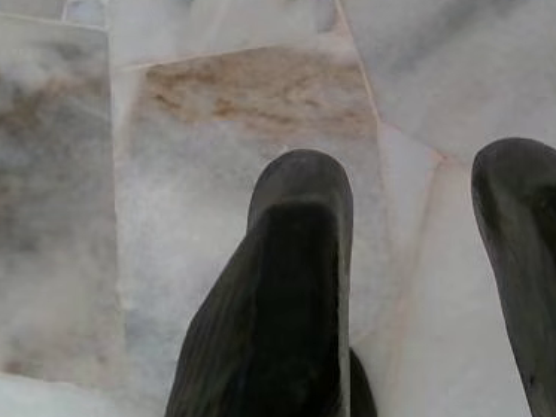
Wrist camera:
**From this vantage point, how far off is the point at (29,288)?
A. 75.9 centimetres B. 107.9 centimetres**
A.

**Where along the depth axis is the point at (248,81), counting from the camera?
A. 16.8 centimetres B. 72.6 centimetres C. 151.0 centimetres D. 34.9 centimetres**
B.

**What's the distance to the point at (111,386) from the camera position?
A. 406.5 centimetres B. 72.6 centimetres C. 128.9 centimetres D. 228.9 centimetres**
B.

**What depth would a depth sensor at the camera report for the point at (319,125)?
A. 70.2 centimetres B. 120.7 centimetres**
A.

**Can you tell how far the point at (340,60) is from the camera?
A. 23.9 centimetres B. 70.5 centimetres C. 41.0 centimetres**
B.

